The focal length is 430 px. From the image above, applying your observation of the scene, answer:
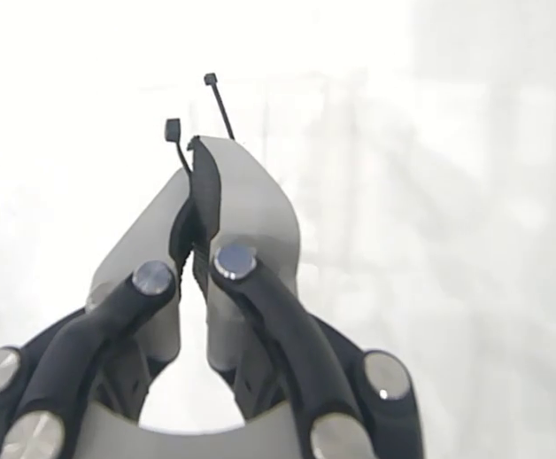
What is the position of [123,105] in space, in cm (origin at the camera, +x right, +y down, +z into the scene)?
(-9.6, -7.9, 23.4)

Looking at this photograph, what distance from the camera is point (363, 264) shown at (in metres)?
0.207

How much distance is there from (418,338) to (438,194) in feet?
0.219

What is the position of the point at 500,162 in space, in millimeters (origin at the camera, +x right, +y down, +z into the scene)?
(87, -29, 177)

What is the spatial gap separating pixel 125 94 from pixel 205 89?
0.194 feet

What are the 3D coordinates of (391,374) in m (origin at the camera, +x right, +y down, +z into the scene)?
(0.019, 0.024, 0.080)

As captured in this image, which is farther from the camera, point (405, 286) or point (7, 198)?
point (7, 198)

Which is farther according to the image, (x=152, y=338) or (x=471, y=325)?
(x=471, y=325)

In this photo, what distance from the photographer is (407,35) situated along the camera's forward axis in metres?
0.174

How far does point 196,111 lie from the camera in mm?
218

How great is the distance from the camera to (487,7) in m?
0.163

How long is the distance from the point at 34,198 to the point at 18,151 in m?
0.040

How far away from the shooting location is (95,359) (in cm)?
7.0

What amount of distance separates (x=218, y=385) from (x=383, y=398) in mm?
197

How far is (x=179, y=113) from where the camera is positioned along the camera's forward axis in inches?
8.73

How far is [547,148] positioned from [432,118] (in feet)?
0.132

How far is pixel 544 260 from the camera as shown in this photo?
0.181m

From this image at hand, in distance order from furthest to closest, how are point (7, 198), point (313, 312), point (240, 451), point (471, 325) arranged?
point (7, 198)
point (313, 312)
point (471, 325)
point (240, 451)

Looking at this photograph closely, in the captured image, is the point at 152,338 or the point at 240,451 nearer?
the point at 240,451

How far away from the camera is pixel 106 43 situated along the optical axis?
227 millimetres

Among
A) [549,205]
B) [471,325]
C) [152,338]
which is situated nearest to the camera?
[152,338]

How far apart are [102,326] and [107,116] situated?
204 mm

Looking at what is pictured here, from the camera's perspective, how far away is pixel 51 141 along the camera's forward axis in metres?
0.265
